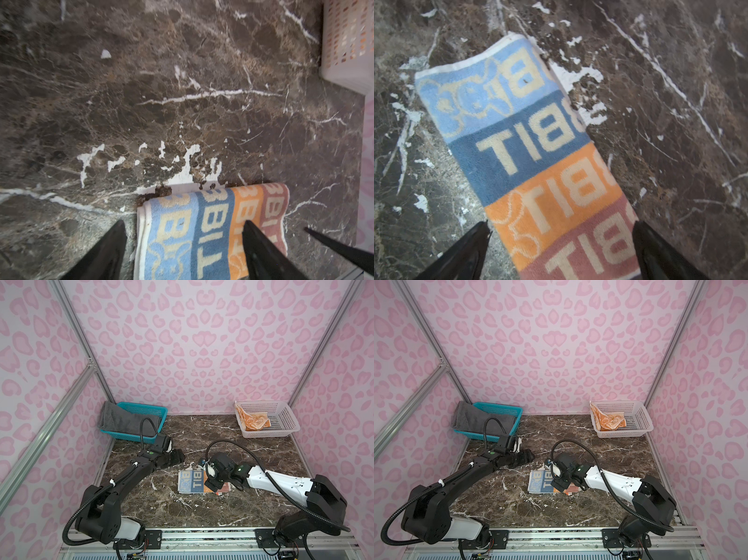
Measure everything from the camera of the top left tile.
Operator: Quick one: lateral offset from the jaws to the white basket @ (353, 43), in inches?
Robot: Right 13.0 inches.
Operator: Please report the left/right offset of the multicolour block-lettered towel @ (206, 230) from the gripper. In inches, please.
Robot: Right 1.4 inches.
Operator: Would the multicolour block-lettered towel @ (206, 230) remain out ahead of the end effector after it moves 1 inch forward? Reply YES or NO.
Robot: YES.
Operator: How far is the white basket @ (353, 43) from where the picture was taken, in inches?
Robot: ~11.8 inches.
